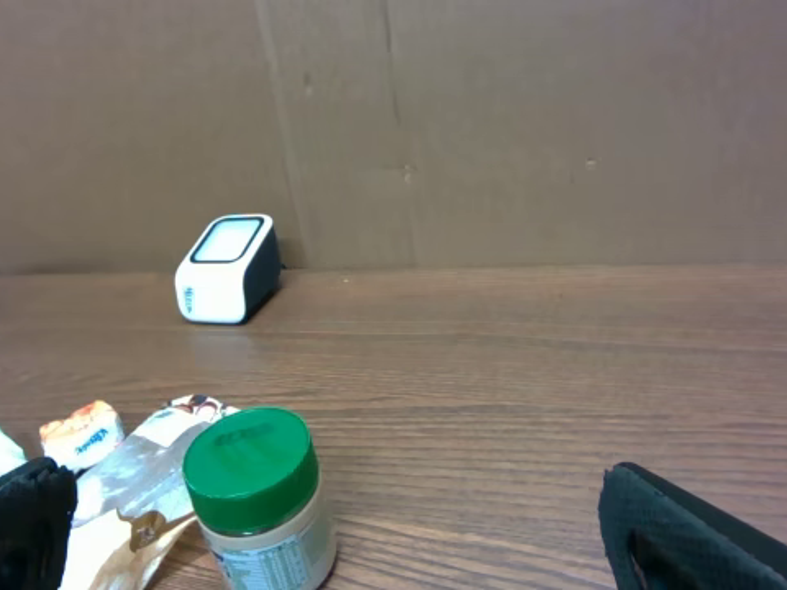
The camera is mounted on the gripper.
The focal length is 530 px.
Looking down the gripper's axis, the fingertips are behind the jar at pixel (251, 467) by 12 cm.
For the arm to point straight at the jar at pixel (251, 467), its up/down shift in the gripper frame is 11 cm down.
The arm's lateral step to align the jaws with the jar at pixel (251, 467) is 5 cm left.
